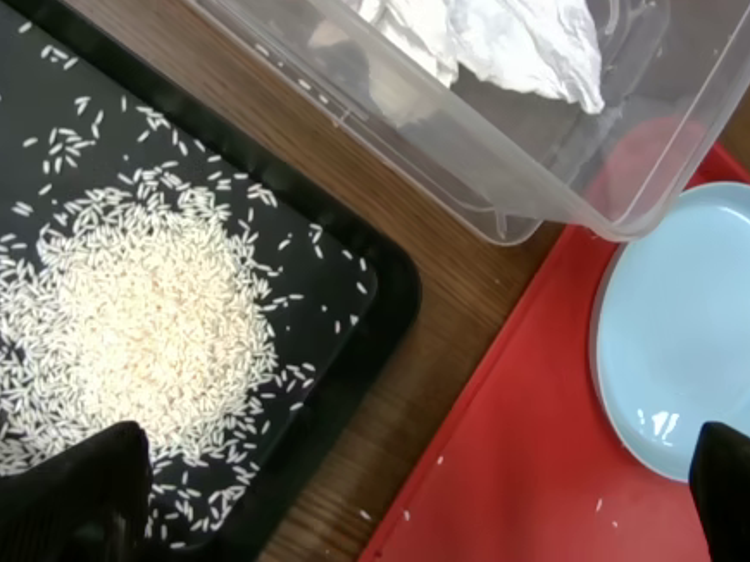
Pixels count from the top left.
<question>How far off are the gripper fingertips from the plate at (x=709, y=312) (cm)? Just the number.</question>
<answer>32.1</answer>
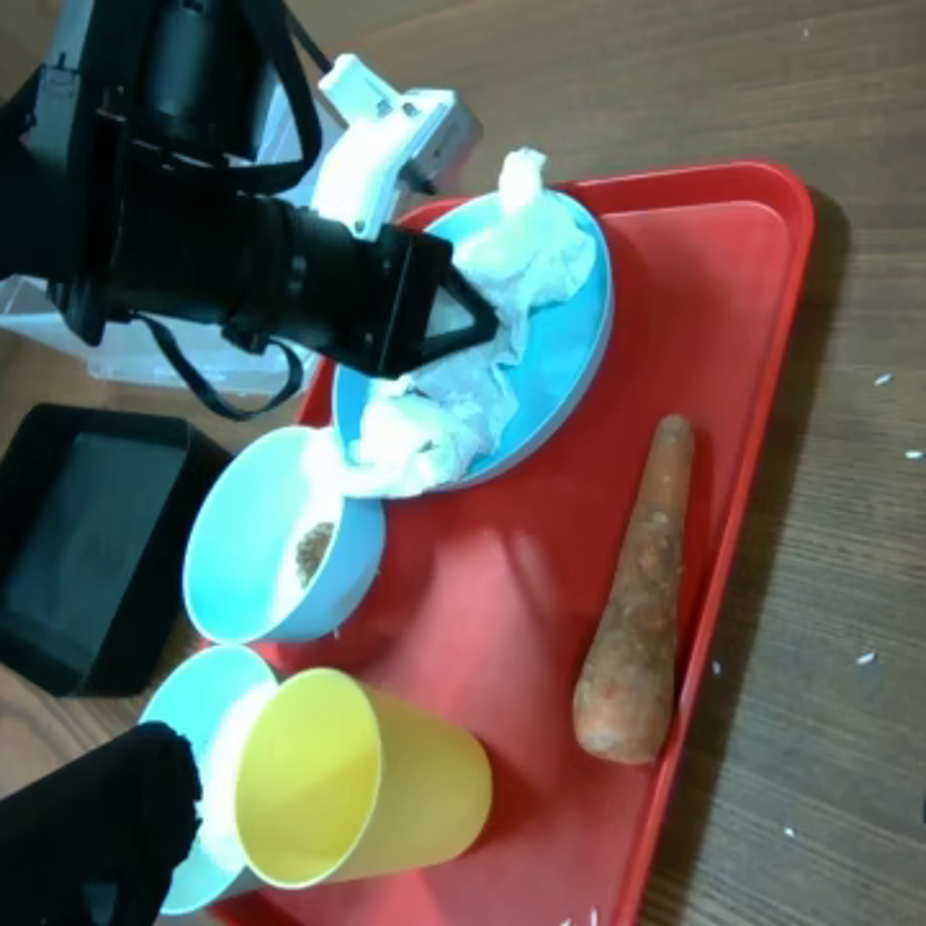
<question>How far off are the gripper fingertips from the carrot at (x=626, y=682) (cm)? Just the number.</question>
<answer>21.5</answer>
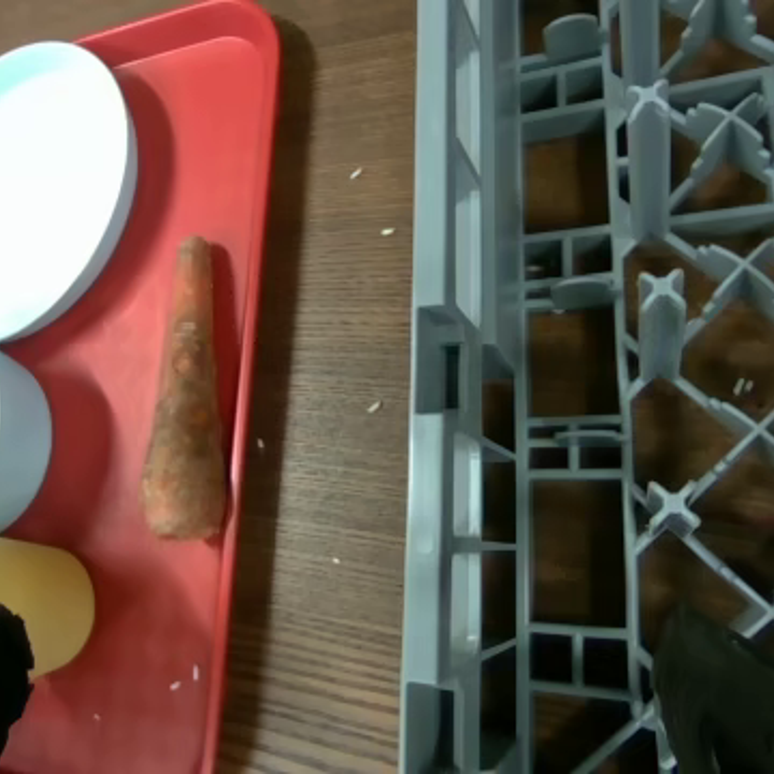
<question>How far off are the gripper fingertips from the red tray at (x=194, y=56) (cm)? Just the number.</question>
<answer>36.8</answer>
